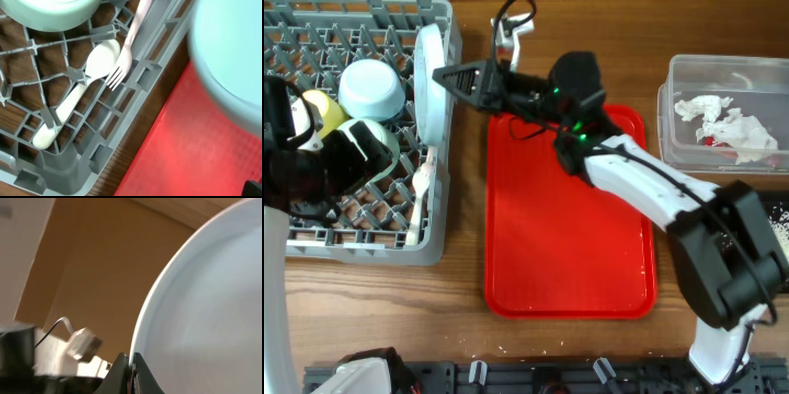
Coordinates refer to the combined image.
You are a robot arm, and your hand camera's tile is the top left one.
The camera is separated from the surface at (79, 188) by 246 mm.
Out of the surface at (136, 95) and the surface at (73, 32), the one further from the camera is the surface at (73, 32).
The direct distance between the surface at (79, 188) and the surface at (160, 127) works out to 178 mm.
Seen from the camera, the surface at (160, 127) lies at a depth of 390 mm.
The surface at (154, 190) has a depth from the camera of 405 mm.
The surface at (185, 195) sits 433 mm from the camera.
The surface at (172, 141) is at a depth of 403 mm.
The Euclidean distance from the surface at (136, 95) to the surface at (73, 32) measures 121 mm.
